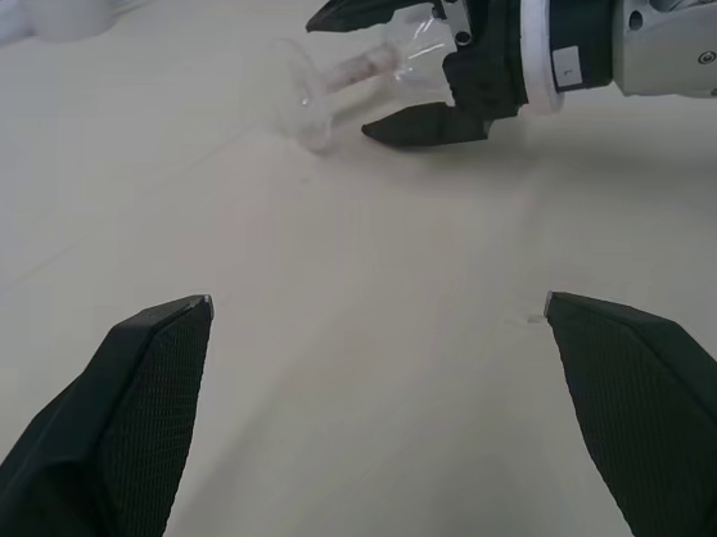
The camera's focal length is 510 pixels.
**Question:** is the spot at pixel (300, 202) closer than 50 cm to the camera
(Y/N)
**Answer:** Y

**Question:** Give the 3D distance separating the spot at pixel (517, 249) and the spot at pixel (149, 374).
**Answer:** The distance from the spot at pixel (517, 249) to the spot at pixel (149, 374) is 19.5 cm.

**Question:** Estimate how far from the lens the spot at pixel (483, 62) is.
**Answer:** Judging by eye, the spot at pixel (483, 62) is 22.5 cm from the camera.

**Question:** Depth of the spot at pixel (149, 374) from the viewer?
**Answer:** The spot at pixel (149, 374) is at a depth of 7.0 cm.

**Question:** Does the spot at pixel (398, 36) lie farther from the camera than the spot at pixel (655, 454)? (Y/N)
**Answer:** Y

